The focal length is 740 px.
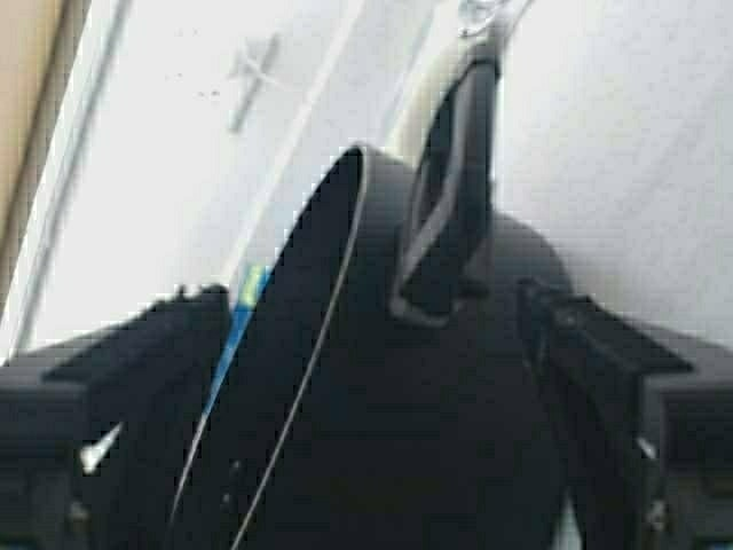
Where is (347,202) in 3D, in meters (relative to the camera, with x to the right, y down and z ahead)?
(-0.022, -0.028, 0.347)

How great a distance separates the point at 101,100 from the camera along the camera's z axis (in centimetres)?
66.8

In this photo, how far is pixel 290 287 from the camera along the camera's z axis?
39.1 cm

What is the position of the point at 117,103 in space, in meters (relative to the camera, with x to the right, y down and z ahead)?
(-0.255, -0.146, 0.670)

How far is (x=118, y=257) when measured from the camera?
771mm

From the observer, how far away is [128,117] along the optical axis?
67.9cm

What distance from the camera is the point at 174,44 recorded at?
0.633m

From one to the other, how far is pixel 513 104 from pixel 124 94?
45.0 cm

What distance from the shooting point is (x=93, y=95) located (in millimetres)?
669

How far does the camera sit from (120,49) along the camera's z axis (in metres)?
0.637

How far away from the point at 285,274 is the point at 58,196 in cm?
45.1

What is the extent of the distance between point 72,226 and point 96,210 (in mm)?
42

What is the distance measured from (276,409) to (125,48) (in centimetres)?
39.4

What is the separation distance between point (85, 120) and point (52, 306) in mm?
245

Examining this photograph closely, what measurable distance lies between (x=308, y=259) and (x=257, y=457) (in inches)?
4.48

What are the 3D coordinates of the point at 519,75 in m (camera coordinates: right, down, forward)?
(0.059, -0.088, 0.344)

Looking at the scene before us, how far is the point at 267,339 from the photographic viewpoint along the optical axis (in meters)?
0.400

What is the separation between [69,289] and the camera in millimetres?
805
